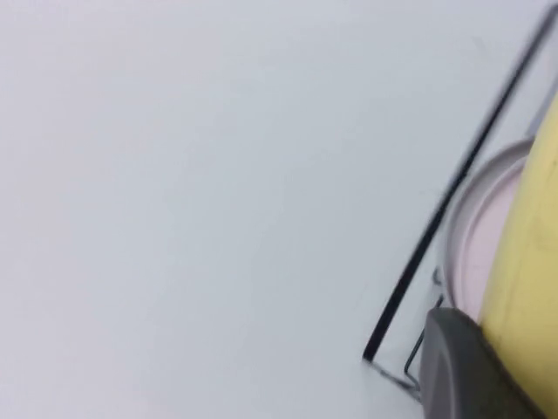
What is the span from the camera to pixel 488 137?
577 millimetres

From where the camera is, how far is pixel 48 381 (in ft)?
1.49

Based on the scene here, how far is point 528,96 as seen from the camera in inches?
23.23

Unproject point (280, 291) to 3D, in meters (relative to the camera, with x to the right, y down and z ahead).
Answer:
(0.004, 0.074, 0.520)

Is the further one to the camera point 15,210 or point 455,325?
point 15,210

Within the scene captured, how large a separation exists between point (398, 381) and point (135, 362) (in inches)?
11.02

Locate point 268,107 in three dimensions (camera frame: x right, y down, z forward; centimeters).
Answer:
(-0.6, -10.3, 49.9)

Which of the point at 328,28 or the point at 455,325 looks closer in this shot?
the point at 455,325

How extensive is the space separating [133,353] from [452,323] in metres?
0.42

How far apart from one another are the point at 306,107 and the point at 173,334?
249mm

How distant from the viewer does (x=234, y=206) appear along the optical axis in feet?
1.62

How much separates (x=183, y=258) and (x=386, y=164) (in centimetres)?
23.0

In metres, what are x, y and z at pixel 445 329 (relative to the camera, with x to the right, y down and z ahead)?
(0.032, 0.021, 0.100)

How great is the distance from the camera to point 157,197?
1.545 feet

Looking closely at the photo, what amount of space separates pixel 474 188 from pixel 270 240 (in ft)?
0.63

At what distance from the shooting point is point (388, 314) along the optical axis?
56.5cm

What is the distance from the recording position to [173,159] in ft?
1.55

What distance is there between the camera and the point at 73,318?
1.499 ft

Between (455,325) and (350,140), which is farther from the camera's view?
(350,140)

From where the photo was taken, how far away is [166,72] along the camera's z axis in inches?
18.30

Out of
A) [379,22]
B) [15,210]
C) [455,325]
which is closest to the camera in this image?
[455,325]

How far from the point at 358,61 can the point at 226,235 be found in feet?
0.71

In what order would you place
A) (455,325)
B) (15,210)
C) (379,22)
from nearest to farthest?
(455,325) < (15,210) < (379,22)
